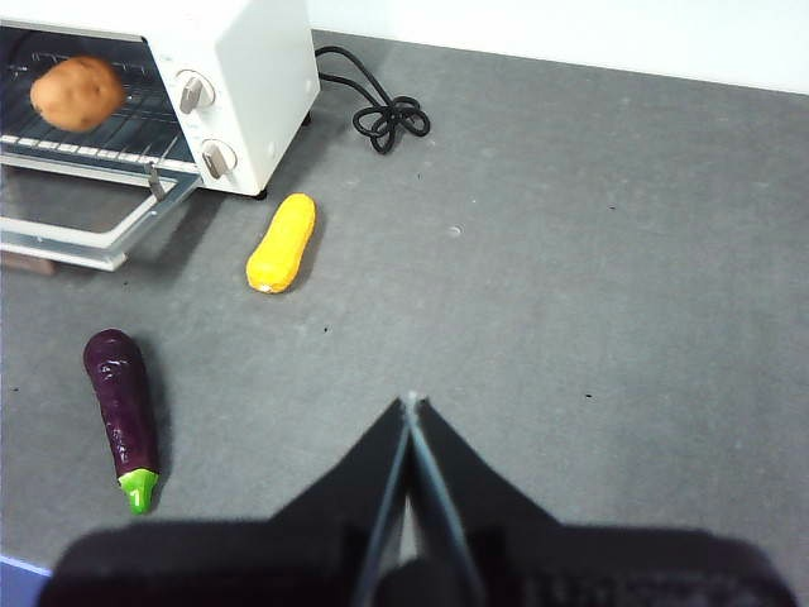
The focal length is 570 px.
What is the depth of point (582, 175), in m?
0.665
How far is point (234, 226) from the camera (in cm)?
62.1
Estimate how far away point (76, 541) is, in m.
0.429
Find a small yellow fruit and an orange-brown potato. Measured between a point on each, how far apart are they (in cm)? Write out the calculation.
Small yellow fruit: pixel (282, 239), depth ≈ 56.4 cm
Orange-brown potato: pixel (77, 92), depth ≈ 54.7 cm
Gap in the image plane ≈ 23.6 cm
Depth gap = 56.4 - 54.7 = 1.7 cm
Total distance = √(gap in the image plane² + depth gap²) = √(23.6² + 1.7²) = 23.7 cm
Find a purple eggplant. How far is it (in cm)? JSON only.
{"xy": [120, 400], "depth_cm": 46.3}
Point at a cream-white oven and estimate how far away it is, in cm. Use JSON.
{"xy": [259, 65], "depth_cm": 55.7}
